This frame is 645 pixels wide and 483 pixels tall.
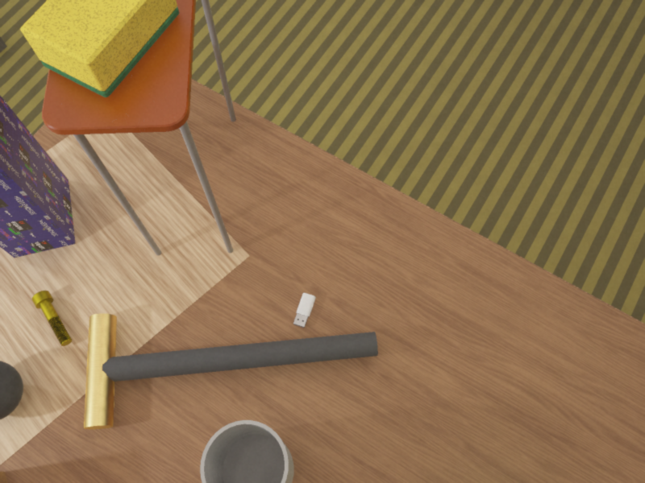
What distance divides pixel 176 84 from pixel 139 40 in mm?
38

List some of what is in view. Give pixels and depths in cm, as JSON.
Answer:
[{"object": "USB stick", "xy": [304, 310], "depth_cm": 63.8}, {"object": "hammer", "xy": [197, 361], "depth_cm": 59.9}]

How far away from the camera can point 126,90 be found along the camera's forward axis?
41.8cm

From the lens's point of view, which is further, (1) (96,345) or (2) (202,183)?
(1) (96,345)

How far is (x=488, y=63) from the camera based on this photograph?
6.238 feet

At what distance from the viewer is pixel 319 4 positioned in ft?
6.54

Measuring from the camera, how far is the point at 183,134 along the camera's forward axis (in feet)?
1.48

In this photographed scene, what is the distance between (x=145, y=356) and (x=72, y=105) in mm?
280

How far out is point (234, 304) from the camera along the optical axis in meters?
0.65

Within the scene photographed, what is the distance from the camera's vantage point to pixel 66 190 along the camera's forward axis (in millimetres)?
687

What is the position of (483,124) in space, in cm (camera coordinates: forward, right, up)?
(181.4, 48.0, 35.0)

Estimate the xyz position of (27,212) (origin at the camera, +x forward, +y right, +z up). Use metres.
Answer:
(0.592, -0.287, 0.028)

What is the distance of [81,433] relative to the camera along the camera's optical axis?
1.960ft

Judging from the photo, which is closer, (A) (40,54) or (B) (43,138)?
(A) (40,54)

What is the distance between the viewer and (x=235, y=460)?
1.915 ft

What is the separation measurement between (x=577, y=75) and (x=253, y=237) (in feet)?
5.15

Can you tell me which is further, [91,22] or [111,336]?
[111,336]

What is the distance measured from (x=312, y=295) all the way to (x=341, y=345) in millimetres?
68
